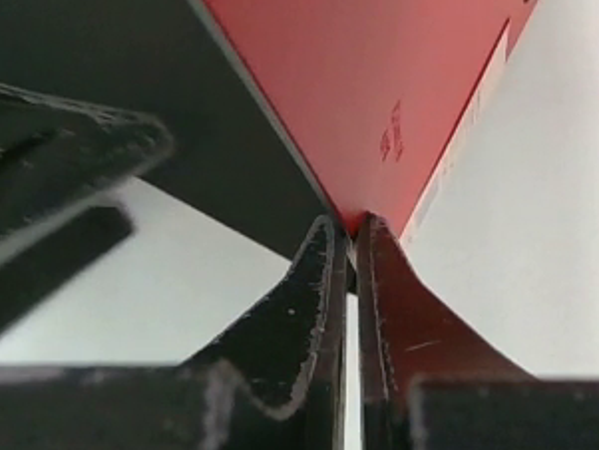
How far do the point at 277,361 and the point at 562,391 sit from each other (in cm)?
5.3

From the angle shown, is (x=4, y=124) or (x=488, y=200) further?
(x=488, y=200)

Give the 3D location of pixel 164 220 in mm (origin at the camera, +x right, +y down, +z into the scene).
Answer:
(-55, -4, 317)

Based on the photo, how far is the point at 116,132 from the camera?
0.23 m

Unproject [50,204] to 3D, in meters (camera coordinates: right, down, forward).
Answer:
(-0.067, -0.007, 0.213)

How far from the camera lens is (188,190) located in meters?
0.32

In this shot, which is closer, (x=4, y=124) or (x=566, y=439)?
(x=566, y=439)

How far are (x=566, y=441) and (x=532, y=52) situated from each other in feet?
0.94

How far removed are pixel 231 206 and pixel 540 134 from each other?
0.12 metres

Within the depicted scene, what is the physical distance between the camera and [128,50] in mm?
318

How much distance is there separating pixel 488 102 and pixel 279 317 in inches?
8.83

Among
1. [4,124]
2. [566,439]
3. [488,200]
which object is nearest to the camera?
[566,439]

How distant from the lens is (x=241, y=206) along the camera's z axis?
31.1 cm

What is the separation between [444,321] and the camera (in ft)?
0.31

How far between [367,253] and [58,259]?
208 mm

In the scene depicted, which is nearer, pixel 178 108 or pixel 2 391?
pixel 2 391

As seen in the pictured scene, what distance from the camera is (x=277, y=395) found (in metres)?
0.07

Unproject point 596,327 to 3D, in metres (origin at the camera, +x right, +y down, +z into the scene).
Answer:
(0.111, 0.038, 0.292)

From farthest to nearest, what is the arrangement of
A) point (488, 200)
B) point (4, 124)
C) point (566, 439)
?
point (488, 200)
point (4, 124)
point (566, 439)

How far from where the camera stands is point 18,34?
1.070 ft

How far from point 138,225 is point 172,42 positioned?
0.07m

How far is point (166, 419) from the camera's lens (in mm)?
34

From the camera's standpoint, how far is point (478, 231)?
0.30 metres
